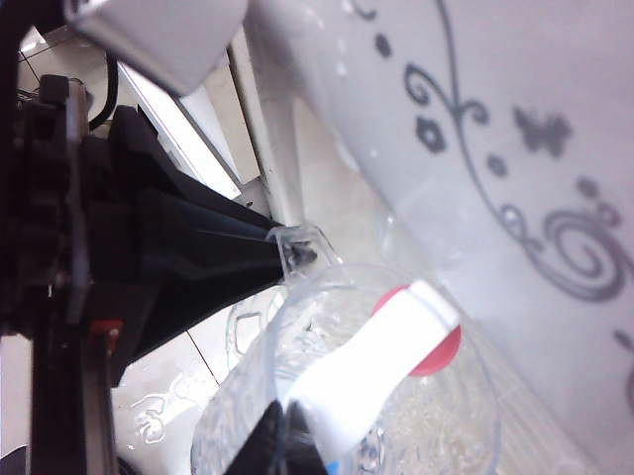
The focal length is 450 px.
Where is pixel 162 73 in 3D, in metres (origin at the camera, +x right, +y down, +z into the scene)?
(-0.027, -0.027, 0.076)

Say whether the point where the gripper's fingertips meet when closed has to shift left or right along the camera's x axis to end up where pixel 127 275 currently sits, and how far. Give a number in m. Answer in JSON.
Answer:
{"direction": "left", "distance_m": 0.038}

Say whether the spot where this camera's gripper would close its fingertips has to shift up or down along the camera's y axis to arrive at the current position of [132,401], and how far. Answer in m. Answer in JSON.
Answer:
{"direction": "down", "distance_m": 0.266}

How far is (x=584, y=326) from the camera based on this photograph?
0.062 metres

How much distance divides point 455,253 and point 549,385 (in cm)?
2.8

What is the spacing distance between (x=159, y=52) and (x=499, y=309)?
0.072m

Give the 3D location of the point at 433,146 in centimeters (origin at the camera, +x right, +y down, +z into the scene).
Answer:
(1.7, -1.4, 7.0)

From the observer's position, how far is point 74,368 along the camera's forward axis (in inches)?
4.21

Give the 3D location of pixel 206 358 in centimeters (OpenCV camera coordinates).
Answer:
(-22.1, 23.4, 86.1)

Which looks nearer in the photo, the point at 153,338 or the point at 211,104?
the point at 153,338

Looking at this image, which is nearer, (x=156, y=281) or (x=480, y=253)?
(x=480, y=253)

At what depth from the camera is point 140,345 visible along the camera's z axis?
5.55 inches

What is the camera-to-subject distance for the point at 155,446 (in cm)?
79.7

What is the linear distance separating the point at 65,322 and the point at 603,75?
0.363 ft

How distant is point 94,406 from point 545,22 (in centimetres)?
11.3

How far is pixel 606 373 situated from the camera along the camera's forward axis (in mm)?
64

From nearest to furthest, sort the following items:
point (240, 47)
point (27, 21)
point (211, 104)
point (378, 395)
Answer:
point (27, 21) → point (378, 395) → point (240, 47) → point (211, 104)

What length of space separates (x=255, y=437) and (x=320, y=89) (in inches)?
2.72

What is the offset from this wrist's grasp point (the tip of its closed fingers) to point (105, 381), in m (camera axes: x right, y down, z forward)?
(-0.043, -0.002, 0.013)

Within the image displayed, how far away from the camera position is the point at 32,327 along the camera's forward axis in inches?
4.21

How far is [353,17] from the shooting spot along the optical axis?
70 millimetres

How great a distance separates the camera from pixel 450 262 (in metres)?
0.085

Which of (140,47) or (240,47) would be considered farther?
(240,47)

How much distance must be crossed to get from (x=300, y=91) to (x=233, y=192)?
30.3cm

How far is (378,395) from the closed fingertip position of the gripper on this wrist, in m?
0.021

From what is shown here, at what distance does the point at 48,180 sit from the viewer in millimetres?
117

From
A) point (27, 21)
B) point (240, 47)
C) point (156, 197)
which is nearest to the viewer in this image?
point (27, 21)
